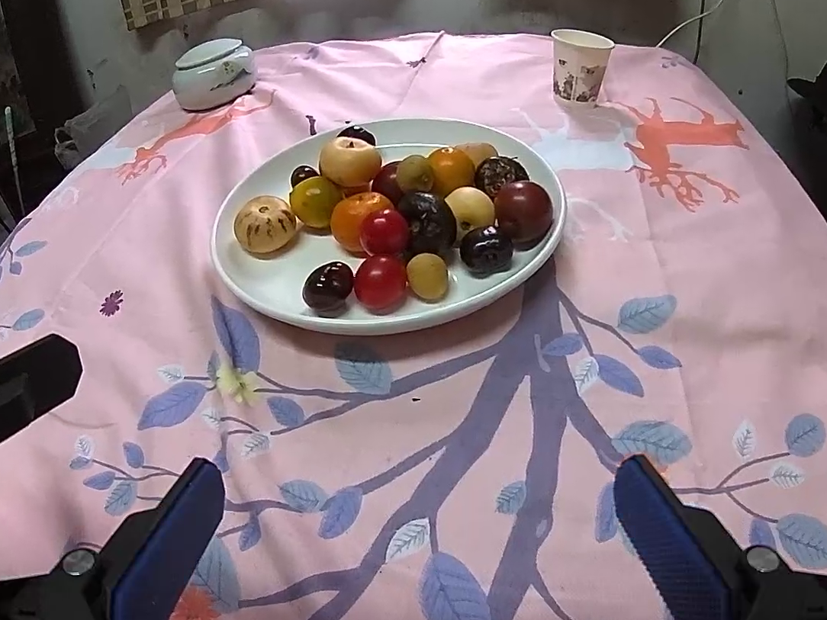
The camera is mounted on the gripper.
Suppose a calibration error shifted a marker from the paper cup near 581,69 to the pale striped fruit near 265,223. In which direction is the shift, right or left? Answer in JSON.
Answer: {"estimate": "left"}
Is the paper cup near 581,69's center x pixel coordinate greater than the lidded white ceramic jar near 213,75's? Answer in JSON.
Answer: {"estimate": "yes"}
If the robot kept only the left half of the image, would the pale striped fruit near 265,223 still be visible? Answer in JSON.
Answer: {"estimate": "yes"}
